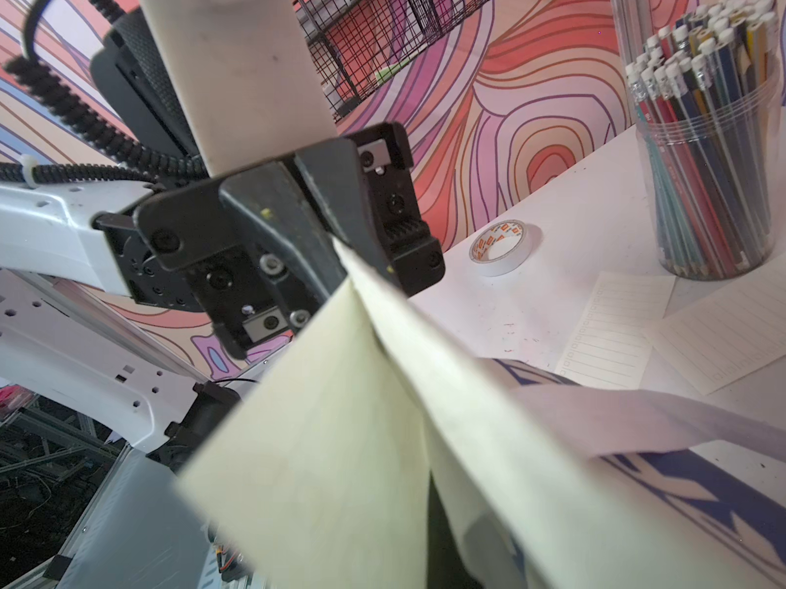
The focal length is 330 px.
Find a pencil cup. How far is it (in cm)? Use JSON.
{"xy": [710, 155], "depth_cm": 24.4}
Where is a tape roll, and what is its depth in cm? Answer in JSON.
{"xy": [510, 243], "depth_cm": 50.6}
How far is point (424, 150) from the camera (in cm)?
57.9
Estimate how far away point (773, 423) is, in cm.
22.0
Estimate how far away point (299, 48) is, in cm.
11.7
